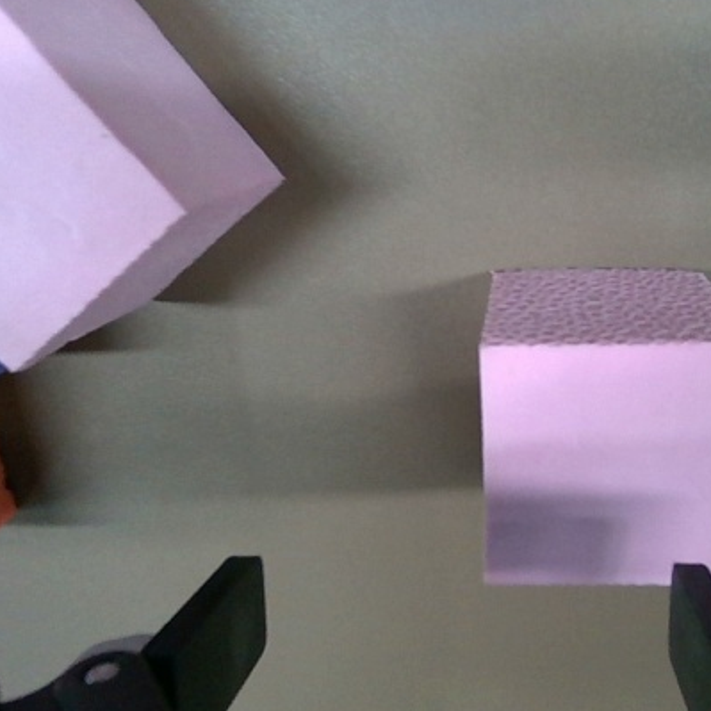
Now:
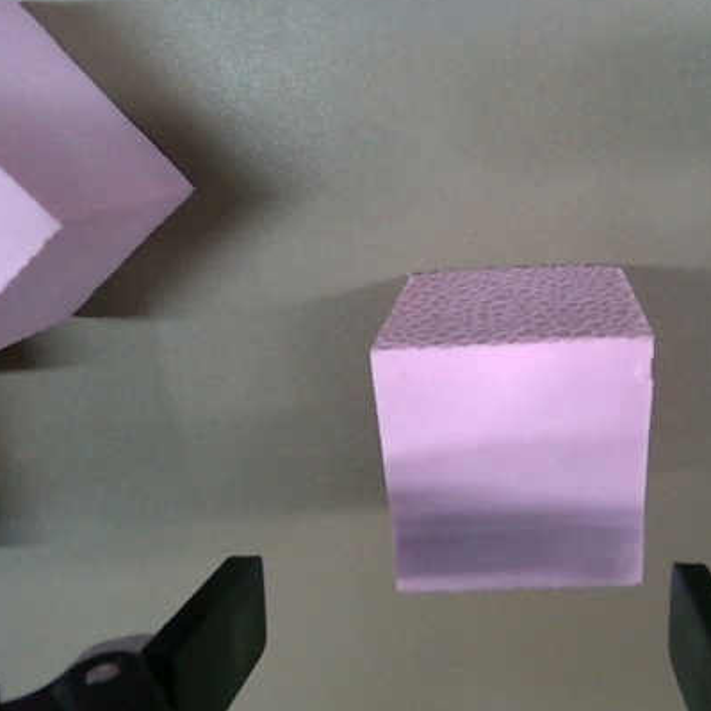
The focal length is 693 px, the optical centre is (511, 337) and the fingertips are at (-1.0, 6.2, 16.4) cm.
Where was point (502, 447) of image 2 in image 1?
[602, 445]
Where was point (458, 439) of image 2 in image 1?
[559, 435]
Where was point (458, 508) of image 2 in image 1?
[553, 504]
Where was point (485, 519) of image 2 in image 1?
[579, 515]
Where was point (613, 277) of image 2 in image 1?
[698, 282]
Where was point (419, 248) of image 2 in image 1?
[502, 246]
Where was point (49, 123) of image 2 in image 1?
[163, 110]
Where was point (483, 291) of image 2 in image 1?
[573, 291]
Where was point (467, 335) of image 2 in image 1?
[574, 335]
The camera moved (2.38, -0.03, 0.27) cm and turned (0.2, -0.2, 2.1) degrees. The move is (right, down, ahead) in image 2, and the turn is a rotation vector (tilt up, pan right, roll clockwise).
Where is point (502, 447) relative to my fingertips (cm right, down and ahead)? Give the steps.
Same point in image 1: (602, 445)
Lens distortion: small
Corrected for the turn = (602, 445) rotated by (-0.2, 0.2, -2.1) degrees = (608, 444)
Parallax in x = 608 - 502 = 106 px
Pixels from centre = 608 - 511 = 97 px
Depth = (focal length × move right - pixels from centre × move ahead) / parallax = (693 × 2.38 - 97 × 0.27) / 106 = (1649.34 - 26.19) / 106 = 1623.15 / 106 = 15.3 cm
Right of the camera = (x - centre x) × depth / focal length = (502 - 511) × 15.3 / 693 = -0.2 cm
Down from the camera = (y - centre y) × depth / focal length = (447 - 337) × 15.3 / 693 = 2.4 cm
Offset = (right, down, depth) - fingertips = (-0.2, 2.4, 15.3) - (-1.0, 6.2, 16.4) = (0.8, -3.8, -1.1) cm
If I closed now, would that point be between the fingertips? no
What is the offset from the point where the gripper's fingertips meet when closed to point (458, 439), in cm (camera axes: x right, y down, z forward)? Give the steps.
Same point in image 1: (559, 435)
Lens distortion: small
Corrected for the turn = (559, 435) rotated by (-0.2, 0.2, -2.1) degrees = (565, 436)
Parallax in x = 565 - 458 = 107 px
Pixels from centre = 565 - 511 = 54 px
Depth = (focal length × move right - pixels from centre × move ahead) / parallax = (693 × 2.38 - 54 × 0.27) / 107 = (1649.34 - 14.58) / 107 = 1634.76 / 107 = 15.3 cm
Right of the camera = (x - centre x) × depth / focal length = (458 - 511) × 15.3 / 693 = -1.2 cm
Down from the camera = (y - centre y) × depth / focal length = (439 - 337) × 15.3 / 693 = 2.3 cm
Offset = (right, down, depth) - fingertips = (-1.2, 2.3, 15.3) - (-1.0, 6.2, 16.4) = (-0.2, -3.9, -1.1) cm
If I closed now, would that point be between the fingertips? no
